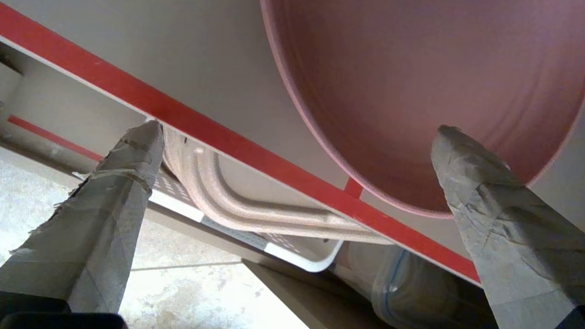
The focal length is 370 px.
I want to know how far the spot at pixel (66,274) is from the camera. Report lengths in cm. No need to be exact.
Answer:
About 7 centimeters from the camera.
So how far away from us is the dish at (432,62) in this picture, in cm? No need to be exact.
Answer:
19 centimeters from the camera.
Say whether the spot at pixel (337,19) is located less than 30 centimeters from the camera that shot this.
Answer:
yes
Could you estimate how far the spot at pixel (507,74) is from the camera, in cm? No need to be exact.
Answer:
The camera is 21 centimeters from the spot at pixel (507,74).
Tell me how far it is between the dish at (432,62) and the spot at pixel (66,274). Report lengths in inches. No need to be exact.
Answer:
They're about 7 inches apart.
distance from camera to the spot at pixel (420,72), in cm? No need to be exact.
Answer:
Estimated at 19 centimeters.
